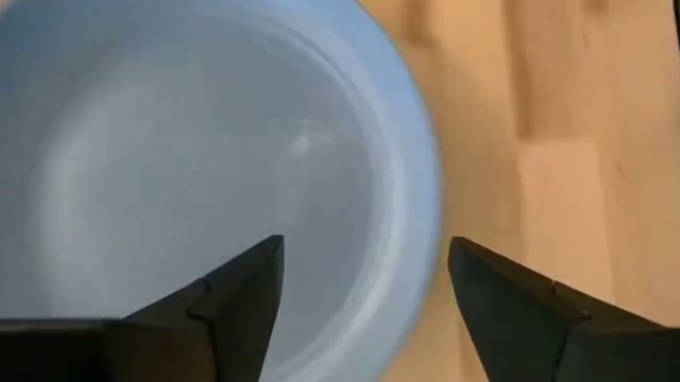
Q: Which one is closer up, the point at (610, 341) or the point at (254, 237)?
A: The point at (610, 341)
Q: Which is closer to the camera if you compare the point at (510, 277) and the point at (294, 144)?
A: The point at (510, 277)
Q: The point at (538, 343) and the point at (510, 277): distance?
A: About 1.5 centimetres
